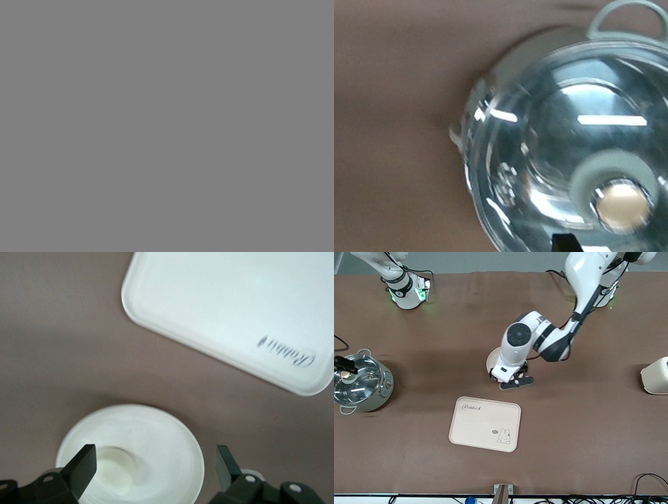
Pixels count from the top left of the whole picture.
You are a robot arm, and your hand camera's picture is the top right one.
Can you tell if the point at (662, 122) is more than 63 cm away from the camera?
No
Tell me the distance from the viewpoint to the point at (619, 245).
47.5 cm
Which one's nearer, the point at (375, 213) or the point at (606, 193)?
The point at (606, 193)
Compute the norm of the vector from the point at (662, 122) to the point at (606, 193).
15.7 cm
